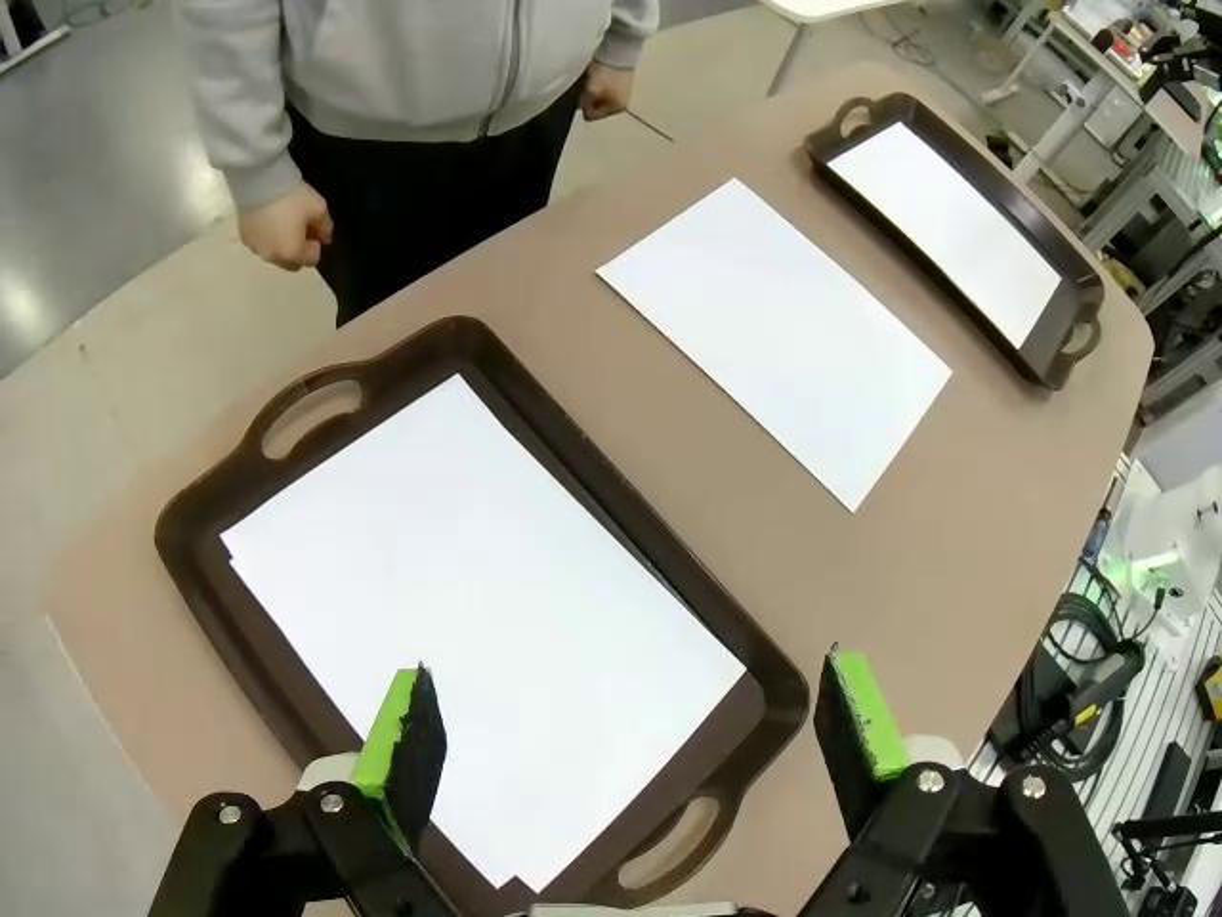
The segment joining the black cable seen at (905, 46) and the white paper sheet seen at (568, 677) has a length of 328.6 centimeters.
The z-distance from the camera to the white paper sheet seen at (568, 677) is 43.7 centimeters.
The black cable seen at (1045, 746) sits 62.5 centimeters from the camera.
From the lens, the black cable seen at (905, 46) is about 257.2 centimeters away.
